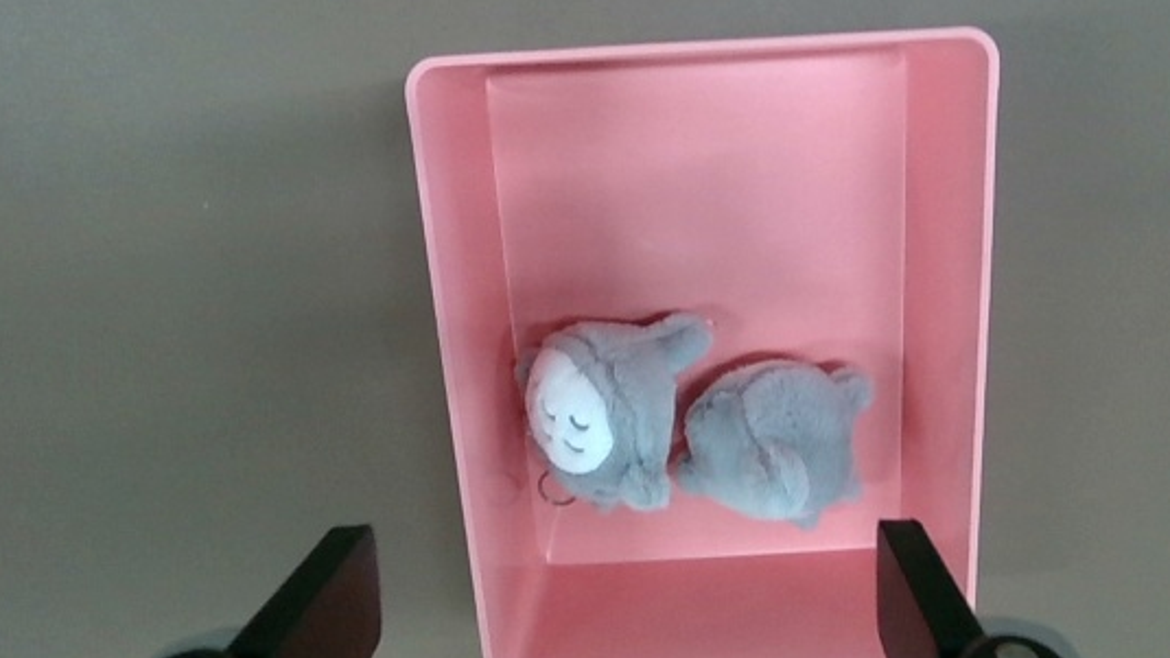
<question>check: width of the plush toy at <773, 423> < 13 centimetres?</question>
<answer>Yes</answer>
